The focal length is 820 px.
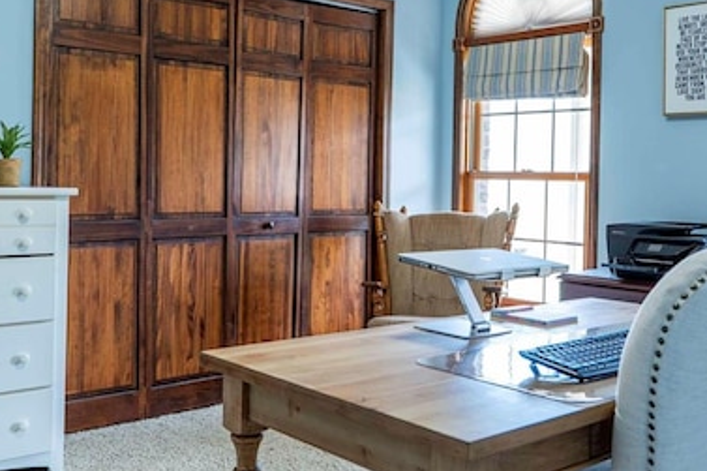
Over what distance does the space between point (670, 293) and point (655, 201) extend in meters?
2.73

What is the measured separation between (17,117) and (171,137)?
703 mm

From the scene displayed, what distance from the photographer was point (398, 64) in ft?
15.5

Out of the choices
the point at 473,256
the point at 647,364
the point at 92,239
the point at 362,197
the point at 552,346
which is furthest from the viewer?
the point at 362,197

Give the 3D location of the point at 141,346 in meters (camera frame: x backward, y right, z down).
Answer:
(-3.83, -0.96, 0.50)

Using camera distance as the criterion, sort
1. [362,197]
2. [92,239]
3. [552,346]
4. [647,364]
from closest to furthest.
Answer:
[647,364] < [552,346] < [92,239] < [362,197]

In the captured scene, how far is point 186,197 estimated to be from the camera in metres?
3.94

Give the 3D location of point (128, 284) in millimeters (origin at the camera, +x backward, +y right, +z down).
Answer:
(-3781, -1013, 216)

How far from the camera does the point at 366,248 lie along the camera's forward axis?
15.4 feet

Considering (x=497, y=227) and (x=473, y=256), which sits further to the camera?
(x=497, y=227)

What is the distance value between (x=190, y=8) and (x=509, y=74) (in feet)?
5.79

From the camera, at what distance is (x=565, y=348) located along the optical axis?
1.82 meters

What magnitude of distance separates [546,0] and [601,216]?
4.01 ft

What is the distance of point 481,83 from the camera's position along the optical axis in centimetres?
468

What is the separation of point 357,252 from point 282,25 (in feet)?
4.33

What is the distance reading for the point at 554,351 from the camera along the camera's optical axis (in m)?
1.79

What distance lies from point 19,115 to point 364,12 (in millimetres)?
2006

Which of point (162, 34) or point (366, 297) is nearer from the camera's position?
point (162, 34)

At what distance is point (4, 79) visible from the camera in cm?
335

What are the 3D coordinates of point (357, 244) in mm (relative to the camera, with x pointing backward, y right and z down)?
(-4653, 23, 50)

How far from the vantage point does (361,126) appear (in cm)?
463

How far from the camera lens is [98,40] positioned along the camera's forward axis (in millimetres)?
3606

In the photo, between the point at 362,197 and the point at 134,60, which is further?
the point at 362,197
